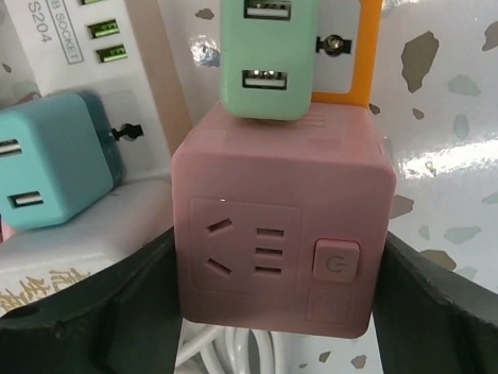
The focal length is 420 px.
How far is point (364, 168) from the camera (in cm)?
10.3
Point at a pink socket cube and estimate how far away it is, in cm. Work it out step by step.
Location: (281, 204)
Opposite edges: (173, 204), (387, 226)
Span in pixels = sqrt((387 - 173)^2 + (226 - 204)^2) = 215 px
True span ≈ 5.6 cm
Depth = focal length * true span / span in pixels = 420 * 5.6 / 215 = 10.9 cm
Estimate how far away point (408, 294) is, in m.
0.10
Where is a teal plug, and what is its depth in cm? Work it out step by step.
Location: (270, 0)
Opposite edges: (222, 39), (314, 43)
Span in pixels = sqrt((314 - 222)^2 + (43 - 39)^2) = 92 px
True span ≈ 2.3 cm
Depth = focal length * true span / span in pixels = 420 * 2.3 / 92 = 10.5 cm
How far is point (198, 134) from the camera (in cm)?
11.4
